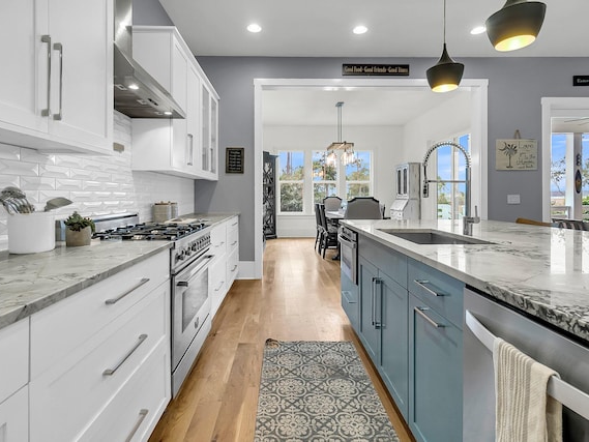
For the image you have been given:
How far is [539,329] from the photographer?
0.71 meters

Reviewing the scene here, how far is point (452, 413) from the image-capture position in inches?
42.8

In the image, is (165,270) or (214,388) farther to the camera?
(214,388)

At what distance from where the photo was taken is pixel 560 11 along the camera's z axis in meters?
3.63

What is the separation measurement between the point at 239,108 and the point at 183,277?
124 inches

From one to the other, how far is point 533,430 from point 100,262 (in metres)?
1.20

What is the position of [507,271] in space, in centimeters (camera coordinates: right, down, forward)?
(57, 14, 97)

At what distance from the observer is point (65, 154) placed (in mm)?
1749

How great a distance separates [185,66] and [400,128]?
7198 millimetres

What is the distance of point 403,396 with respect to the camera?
155 centimetres

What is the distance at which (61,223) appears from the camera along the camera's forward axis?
5.41ft

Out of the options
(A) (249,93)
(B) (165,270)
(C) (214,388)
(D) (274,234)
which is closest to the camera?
(B) (165,270)

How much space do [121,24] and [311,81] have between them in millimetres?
2904

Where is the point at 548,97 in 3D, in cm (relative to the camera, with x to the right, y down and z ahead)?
(328, -160, 469)

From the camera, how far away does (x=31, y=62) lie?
3.58 feet

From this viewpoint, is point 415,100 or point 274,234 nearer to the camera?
point 415,100

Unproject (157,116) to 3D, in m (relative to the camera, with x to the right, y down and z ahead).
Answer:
(-1.05, -0.80, 2.67)

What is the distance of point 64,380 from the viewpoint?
84 cm

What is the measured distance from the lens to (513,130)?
467 centimetres

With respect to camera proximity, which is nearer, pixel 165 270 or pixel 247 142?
pixel 165 270

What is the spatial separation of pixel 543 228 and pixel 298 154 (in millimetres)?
7165

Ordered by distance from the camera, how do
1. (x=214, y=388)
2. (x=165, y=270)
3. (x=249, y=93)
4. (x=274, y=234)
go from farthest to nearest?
(x=274, y=234)
(x=249, y=93)
(x=214, y=388)
(x=165, y=270)

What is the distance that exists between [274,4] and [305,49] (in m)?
0.97
